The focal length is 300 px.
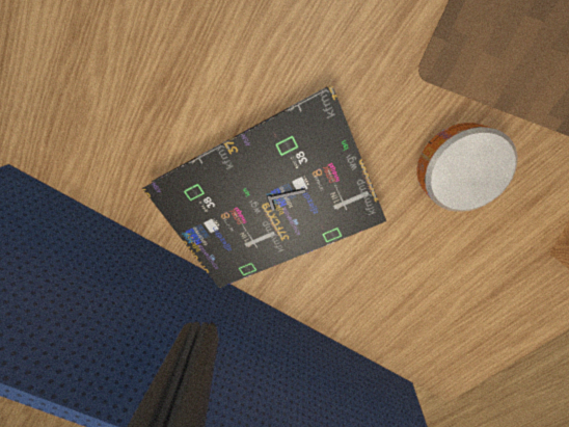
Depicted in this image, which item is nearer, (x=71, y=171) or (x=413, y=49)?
(x=413, y=49)

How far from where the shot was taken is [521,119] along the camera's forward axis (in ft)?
0.968

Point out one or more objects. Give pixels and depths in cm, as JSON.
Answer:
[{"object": "book", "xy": [259, 168], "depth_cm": 31.0}, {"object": "can", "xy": [466, 166], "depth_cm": 28.4}, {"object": "hex key", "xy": [283, 194], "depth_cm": 31.5}]

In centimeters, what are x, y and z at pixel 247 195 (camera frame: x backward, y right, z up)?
(-32.4, -3.9, 1.8)

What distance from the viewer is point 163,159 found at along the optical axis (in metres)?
0.337

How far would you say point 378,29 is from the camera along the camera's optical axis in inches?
10.68

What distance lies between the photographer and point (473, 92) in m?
0.286

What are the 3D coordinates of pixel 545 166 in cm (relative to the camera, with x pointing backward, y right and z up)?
(-31.3, 27.8, 4.9)

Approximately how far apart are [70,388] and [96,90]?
0.286 meters

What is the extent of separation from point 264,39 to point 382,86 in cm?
11.9

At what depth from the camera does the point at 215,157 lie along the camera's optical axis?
12.13 inches

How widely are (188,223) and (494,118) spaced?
1.113ft

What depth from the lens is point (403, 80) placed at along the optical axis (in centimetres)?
28.7

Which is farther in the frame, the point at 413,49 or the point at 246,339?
the point at 246,339

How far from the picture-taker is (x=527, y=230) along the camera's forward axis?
0.346 meters

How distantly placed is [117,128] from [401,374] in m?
0.527

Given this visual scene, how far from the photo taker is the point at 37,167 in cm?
35.0

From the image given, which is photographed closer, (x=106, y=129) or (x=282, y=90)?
(x=282, y=90)
